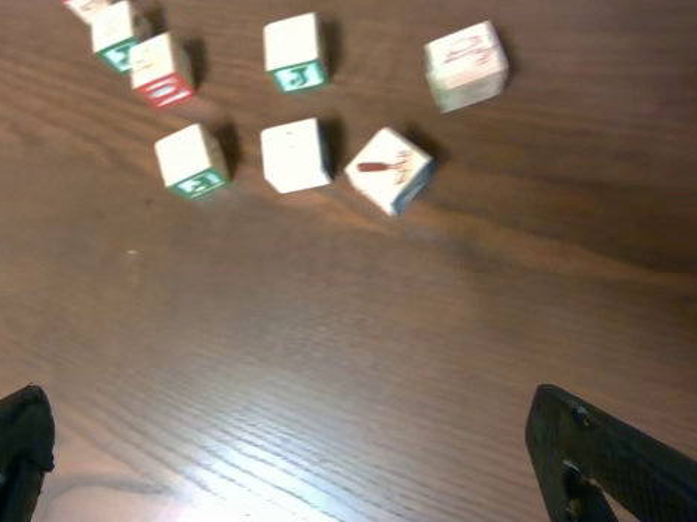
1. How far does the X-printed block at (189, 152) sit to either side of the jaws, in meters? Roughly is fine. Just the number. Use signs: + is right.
-0.06
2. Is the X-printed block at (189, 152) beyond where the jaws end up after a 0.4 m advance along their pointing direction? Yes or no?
No
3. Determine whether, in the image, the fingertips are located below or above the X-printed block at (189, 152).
Below
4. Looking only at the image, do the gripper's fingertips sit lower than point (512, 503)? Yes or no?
No
